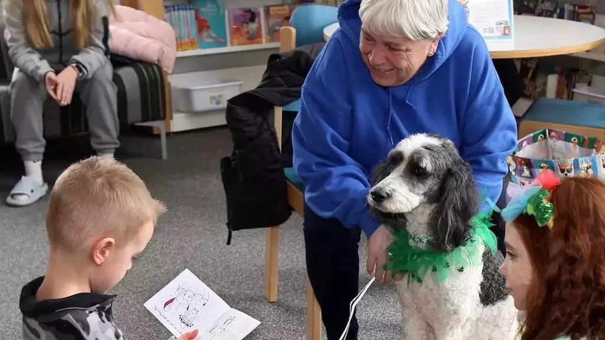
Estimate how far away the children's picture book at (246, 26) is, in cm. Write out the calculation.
Opposite edges: (246, 7), (246, 44)
Real size ≈ 21.5 cm
Apparent size = 44 − 7 = 37 px
Focal length ≈ 680 px
Distance = focal length × real size / apparent size = 680 × 21.5 / 37 = 395.1 cm
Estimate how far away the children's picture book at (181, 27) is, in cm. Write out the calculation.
Opposite edges: (181, 5), (181, 50)
Real size ≈ 25.3 cm
Apparent size = 50 − 5 = 45 px
Distance = focal length × real size / apparent size = 680 × 25.3 / 45 = 382.3 cm
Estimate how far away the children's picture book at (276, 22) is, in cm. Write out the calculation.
Opposite edges: (277, 4), (277, 41)
Real size ≈ 21.8 cm
Apparent size = 41 − 4 = 37 px
Distance = focal length × real size / apparent size = 680 × 21.8 / 37 = 400.6 cm
